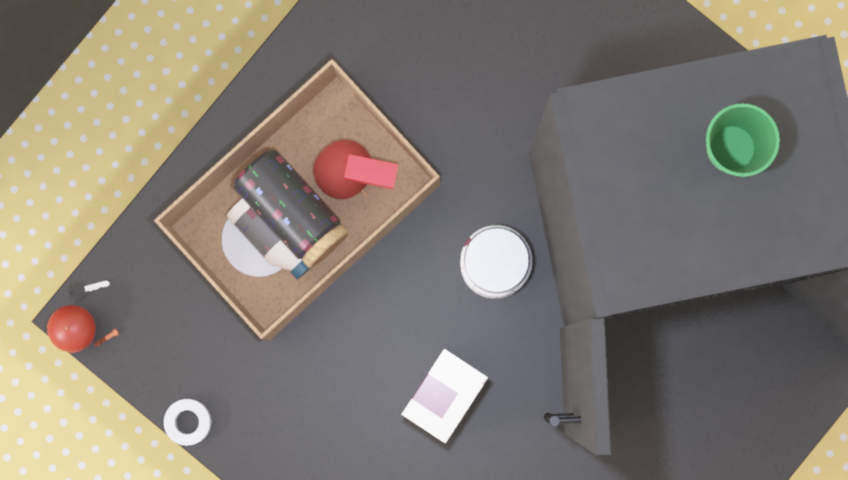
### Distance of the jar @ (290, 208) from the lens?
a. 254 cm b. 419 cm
a

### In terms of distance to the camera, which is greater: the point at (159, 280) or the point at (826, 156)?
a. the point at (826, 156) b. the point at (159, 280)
b

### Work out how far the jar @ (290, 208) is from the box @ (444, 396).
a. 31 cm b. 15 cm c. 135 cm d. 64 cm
a

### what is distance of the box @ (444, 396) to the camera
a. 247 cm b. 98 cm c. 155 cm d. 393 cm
a

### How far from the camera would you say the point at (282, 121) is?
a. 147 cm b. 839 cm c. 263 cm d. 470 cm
c

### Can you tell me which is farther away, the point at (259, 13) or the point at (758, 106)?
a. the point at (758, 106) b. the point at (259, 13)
b

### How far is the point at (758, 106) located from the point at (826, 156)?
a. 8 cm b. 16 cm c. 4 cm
a

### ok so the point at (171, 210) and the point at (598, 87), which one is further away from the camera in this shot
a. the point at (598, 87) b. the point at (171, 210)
b

